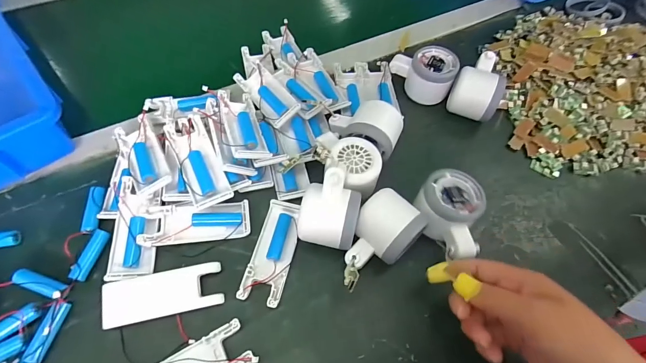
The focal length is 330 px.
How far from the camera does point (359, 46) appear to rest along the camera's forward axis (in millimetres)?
495

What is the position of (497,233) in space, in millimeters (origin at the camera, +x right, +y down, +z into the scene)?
(190, 57, 363)

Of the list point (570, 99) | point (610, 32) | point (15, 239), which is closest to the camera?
point (15, 239)

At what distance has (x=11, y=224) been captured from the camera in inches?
13.56

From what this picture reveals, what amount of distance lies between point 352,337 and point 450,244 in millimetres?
126

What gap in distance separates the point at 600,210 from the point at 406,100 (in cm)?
25.5

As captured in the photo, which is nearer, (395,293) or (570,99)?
(395,293)

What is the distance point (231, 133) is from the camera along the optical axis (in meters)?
0.361

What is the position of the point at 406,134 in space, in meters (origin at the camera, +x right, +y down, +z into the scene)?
(0.108, -0.060, 0.431)

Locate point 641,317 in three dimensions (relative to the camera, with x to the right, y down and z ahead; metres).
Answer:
(0.560, 0.240, 0.588)

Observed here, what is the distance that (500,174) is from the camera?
404 mm

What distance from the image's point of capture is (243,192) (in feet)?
1.206

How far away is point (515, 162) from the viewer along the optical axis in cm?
41.3

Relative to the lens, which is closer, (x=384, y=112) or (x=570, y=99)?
(x=384, y=112)

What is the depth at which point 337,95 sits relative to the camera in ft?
1.398

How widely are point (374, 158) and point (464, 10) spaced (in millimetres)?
387

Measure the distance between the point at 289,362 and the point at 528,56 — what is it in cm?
50.9

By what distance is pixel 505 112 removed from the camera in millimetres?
447

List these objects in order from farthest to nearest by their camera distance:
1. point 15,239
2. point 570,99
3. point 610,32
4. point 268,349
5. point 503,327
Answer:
1. point 610,32
2. point 570,99
3. point 15,239
4. point 268,349
5. point 503,327

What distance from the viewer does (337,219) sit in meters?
0.308

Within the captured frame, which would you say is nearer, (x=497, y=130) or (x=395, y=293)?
(x=395, y=293)

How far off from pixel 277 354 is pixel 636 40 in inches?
25.71

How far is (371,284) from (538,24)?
19.22 inches
